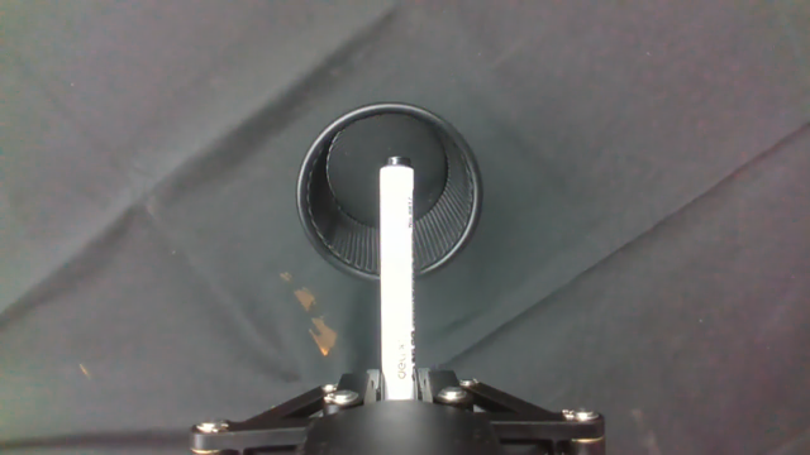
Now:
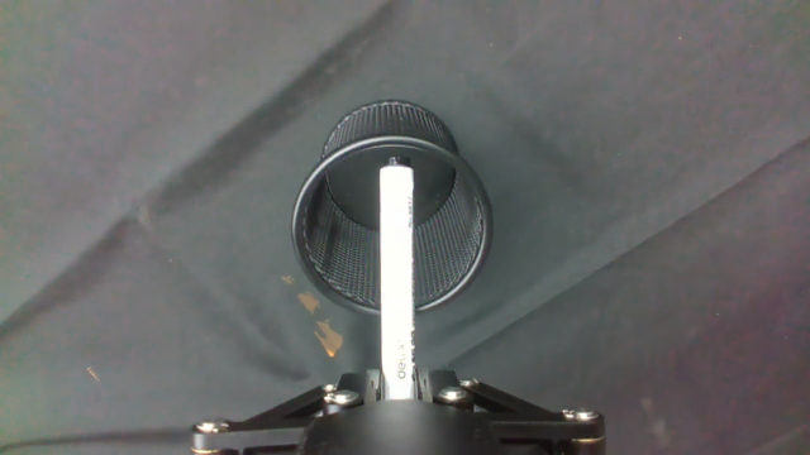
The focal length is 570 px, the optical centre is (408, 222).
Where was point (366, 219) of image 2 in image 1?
[365, 216]
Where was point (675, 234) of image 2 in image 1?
[655, 237]
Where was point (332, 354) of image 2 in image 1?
[325, 352]
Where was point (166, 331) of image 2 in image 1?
[162, 327]
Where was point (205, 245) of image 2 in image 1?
[208, 238]
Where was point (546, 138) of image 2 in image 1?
[532, 141]
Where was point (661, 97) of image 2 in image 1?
[636, 106]
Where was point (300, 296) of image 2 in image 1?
[297, 292]
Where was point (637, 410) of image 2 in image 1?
[627, 420]
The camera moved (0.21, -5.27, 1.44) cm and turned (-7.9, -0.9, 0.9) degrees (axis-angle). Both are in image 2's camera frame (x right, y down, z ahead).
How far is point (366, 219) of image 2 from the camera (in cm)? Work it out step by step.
Same point in image 1: (365, 216)
Lens distortion: small
Corrected for the turn = (365, 216) rotated by (7.9, 0.9, -0.9) degrees = (373, 137)
Parallax in y = 137 - 219 = -82 px
Pixels from centre = 137 - 222 = -85 px
Depth = (focal length * move down - pixels from centre * move ahead) / parallax = (570 * (-5.27) - (-85) * 1.44) / (-82) = (-3003.9 - (-122.4)) / (-82) = -2881.5 / (-82) = 35.1 cm
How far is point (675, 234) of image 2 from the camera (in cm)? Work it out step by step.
Same point in image 1: (655, 237)
Lens distortion: small
Corrected for the turn = (655, 237) rotated by (7.9, 0.9, -0.9) degrees = (667, 154)
Parallax in y = 154 - 234 = -80 px
Pixels from centre = 154 - 222 = -68 px
Depth = (focal length * move down - pixels from centre * move ahead) / parallax = (570 * (-5.27) - (-68) * 1.44) / (-80) = (-3003.9 - (-97.92)) / (-80) = -2905.98 / (-80) = 36.3 cm
